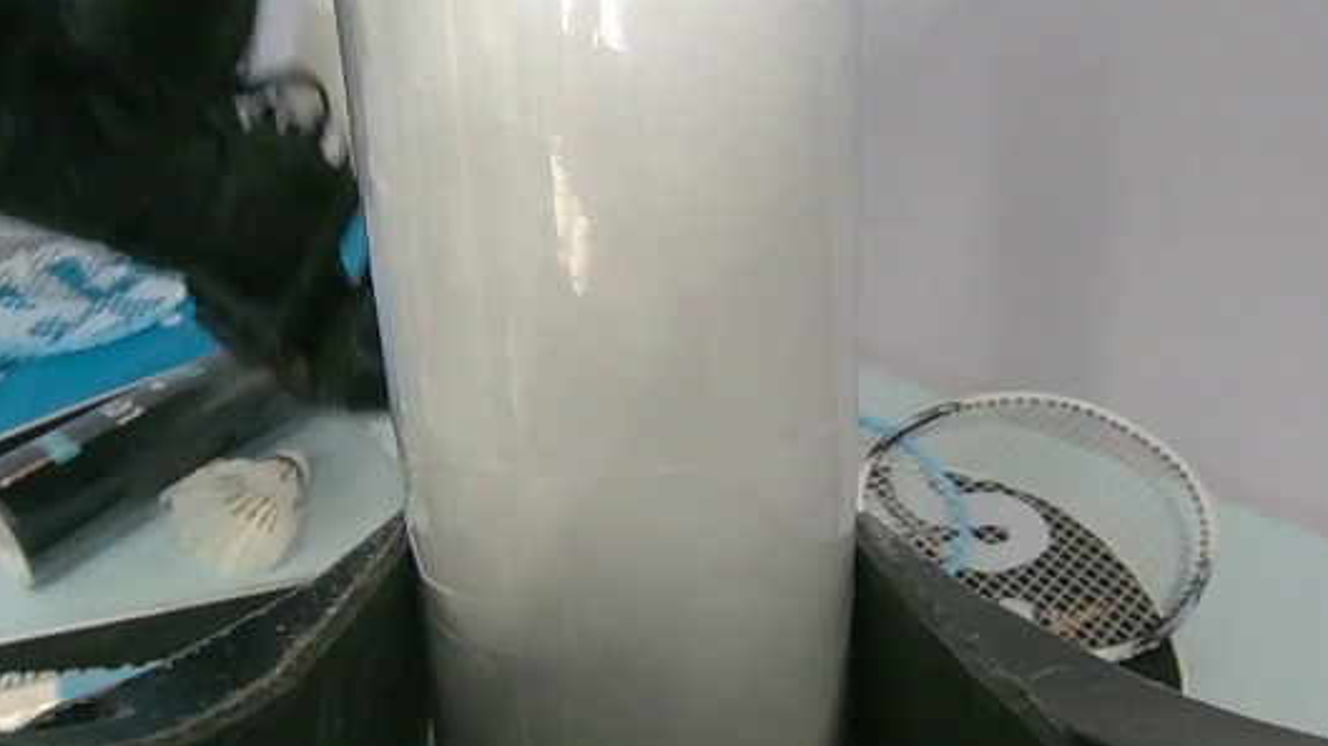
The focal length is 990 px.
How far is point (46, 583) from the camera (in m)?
0.524
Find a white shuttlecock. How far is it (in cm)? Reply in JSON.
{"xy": [239, 506], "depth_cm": 54.0}
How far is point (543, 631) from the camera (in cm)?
10.8
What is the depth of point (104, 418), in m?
0.537
